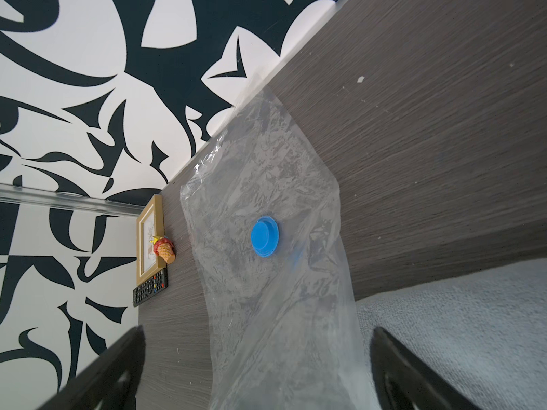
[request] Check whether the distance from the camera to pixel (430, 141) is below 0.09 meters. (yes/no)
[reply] No
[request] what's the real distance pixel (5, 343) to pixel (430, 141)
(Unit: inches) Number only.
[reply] 34.1
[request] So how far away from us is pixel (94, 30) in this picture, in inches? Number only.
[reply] 12.0
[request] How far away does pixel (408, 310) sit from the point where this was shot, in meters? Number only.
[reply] 0.169
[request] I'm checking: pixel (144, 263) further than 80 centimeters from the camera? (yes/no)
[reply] No
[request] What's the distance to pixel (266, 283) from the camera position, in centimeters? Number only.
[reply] 32.3
